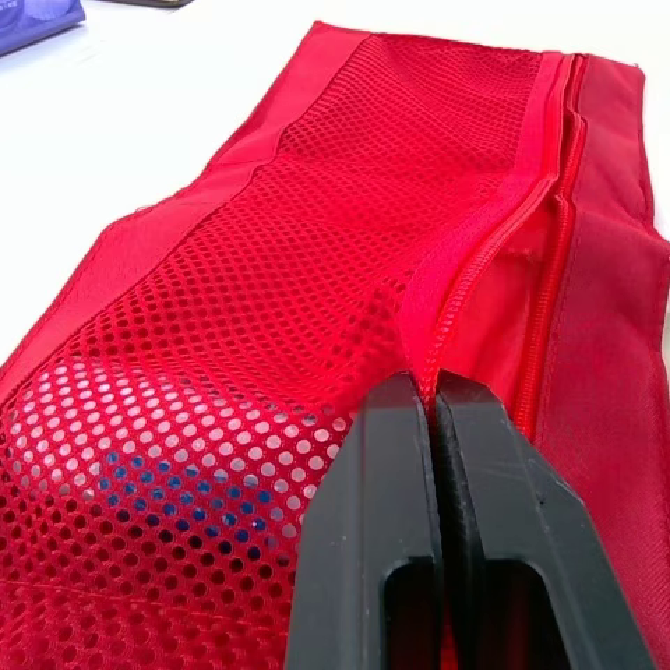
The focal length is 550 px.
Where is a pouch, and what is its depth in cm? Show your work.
Location: (272, 279)
Edge pixels: (17, 346), (660, 346)
Apparent size = 660 − 17 = 643 px
True size ≈ 18.4 cm
Distance from the camera = focal length × true size / apparent size = 550 × 18.4 / 643 = 15.7 cm
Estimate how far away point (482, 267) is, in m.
0.12
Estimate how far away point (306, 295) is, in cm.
14.7
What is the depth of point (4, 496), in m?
0.11
